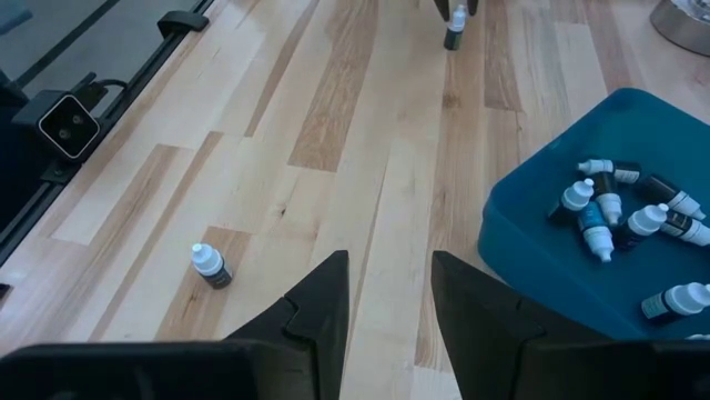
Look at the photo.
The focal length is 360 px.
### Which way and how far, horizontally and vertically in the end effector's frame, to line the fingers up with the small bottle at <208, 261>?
The sideways and vertical offset from the gripper's axis to the small bottle at <208, 261> is 0.109 m left and 0.065 m down.

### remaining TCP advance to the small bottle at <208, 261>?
0.114 m from the fingertips.

